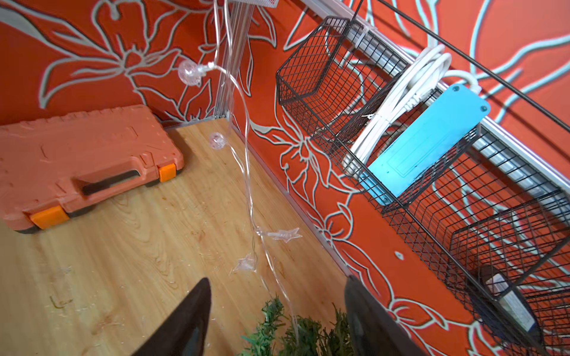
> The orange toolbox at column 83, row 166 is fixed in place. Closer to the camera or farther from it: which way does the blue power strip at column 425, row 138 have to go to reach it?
Farther
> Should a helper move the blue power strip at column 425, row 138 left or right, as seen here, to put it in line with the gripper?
Left
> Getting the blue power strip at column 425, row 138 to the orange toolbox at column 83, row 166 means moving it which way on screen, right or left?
Left
